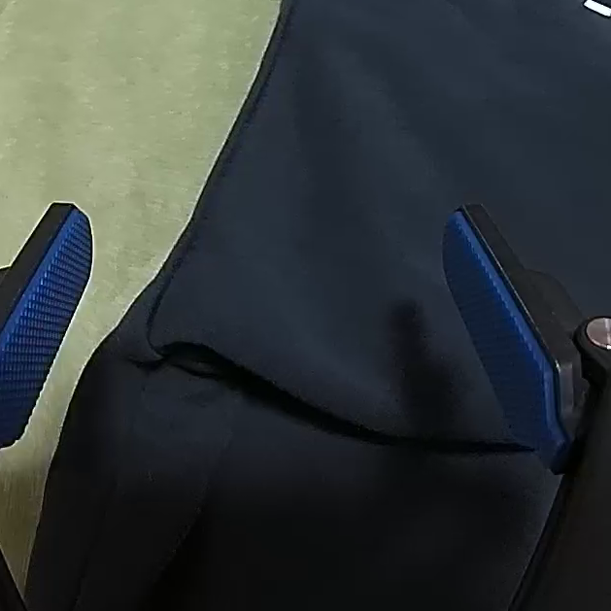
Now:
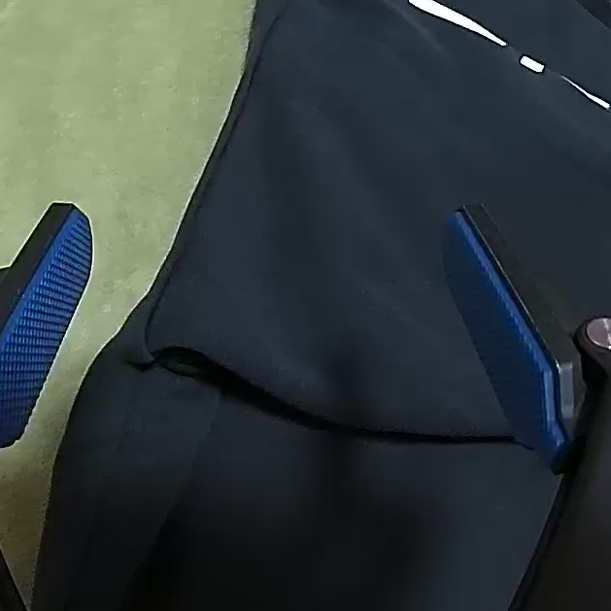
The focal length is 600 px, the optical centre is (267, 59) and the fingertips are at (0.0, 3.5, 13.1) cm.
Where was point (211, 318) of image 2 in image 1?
[226, 306]
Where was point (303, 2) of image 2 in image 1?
out of view
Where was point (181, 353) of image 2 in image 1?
[191, 349]
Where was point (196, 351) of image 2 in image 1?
[207, 346]
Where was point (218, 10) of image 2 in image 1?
out of view
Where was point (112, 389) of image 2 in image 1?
[113, 388]
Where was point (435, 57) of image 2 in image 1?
[489, 0]
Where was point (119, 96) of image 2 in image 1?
[140, 66]
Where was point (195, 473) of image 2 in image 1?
[213, 482]
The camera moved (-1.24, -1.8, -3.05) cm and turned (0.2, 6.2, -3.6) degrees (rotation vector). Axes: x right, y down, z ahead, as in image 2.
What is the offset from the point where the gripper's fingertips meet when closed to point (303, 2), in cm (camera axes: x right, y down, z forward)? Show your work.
Match in image 1: out of view, so can't triangulate
Depth by eye: about 30.0 cm
Right of the camera = (x - centre x) * depth / focal length = (303 - 267) * 30.0 / 600 = 1.8 cm
Down from the camera = (y - centre y) * depth / focal length = (2 - 59) * 30.0 / 600 = -2.9 cm
From the fingertips = (right, down, depth) - fingertips = (1.8, -2.9, 30.0) - (0.0, 3.5, 13.1) = (1.8, -6.4, 16.9) cm
Is that point where the fingertips would close? no
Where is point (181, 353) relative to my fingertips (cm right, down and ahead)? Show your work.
Match in image 1: (191, 349)
Lens distortion: noticeable, but triangulation still works here
With the camera's turn undone = (191, 349) rotated by (-0.2, -6.2, 3.6) degrees = (105, 350)
Disparity in x = 105 - 181 = -76 px
Pixels from centre = 105 - 267 = -162 px
Depth = (focal length * move right - pixels from centre * move ahead) / disparity = (600 * (-1.24) - (-162) * (-3.05)) / (-76) = (-744 - 494.1) / (-76) = -1238.1 / (-76) = 16.3 cm
Right of the camera: about -2.6 cm
Down from the camera: about 8.8 cm
From the fingertips = (right, down, depth) - fingertips = (-2.6, 8.8, 16.3) - (0.0, 3.5, 13.1) = (-2.6, 5.3, 3.2) cm
Is that point where the fingertips would close? no
